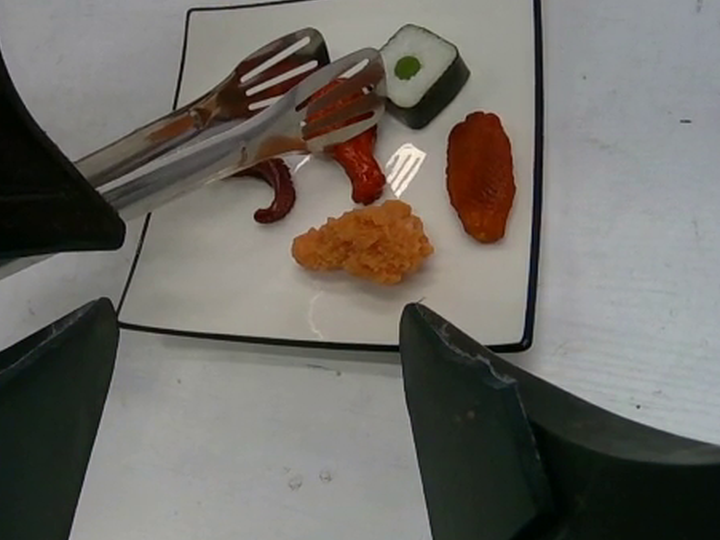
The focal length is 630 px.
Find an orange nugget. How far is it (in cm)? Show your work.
Pixel: (366, 242)
Edges: (306, 269), (423, 230)
Apparent size = √((423 − 306)² + (269 − 230)²) = 123 px
True size ≈ 6.0 cm
Depth = focal length × true size / apparent size = 630 × 6.0 / 123 = 30.7 cm
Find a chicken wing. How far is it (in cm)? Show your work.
Pixel: (481, 174)
Edges: (446, 177), (514, 177)
Apparent size = 514 − 446 = 68 px
True size ≈ 3.2 cm
Depth = focal length × true size / apparent size = 630 × 3.2 / 68 = 29.6 cm
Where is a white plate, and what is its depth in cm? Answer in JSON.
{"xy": [235, 286], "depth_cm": 33.8}
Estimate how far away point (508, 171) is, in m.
0.287
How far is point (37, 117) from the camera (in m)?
0.468
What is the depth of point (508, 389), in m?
0.093
